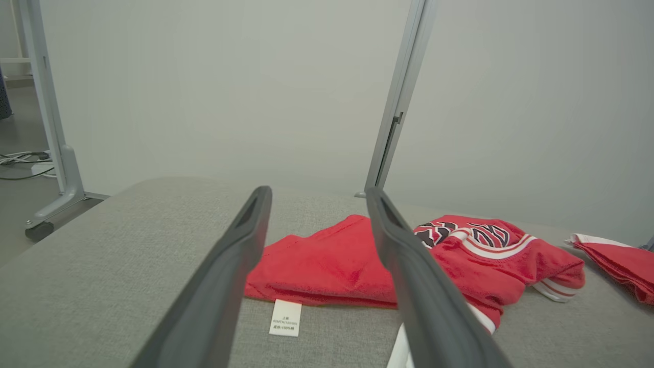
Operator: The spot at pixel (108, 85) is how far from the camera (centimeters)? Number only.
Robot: 69.4
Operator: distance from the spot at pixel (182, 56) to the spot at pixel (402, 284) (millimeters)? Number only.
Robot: 799
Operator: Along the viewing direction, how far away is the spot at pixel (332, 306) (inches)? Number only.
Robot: 10.0
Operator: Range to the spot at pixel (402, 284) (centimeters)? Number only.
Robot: 7.0
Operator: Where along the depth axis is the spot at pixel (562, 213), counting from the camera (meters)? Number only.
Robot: 0.833
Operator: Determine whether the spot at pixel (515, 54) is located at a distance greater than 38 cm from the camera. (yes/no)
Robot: yes
